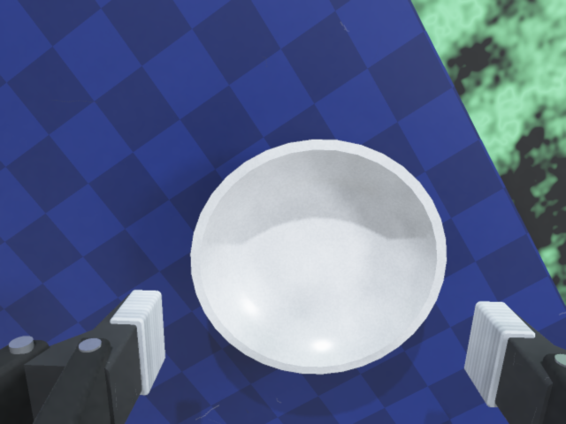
[INFO] lens-to-bowl near <318, 256> distance: 0.148 m.
[INFO] distance from camera to point <395, 111>: 0.137 m.
[INFO] the bowl near <318, 256> distance from point <498, 162>: 0.070 m.
[INFO] point <91, 182> to point <395, 111> dist: 0.107 m.
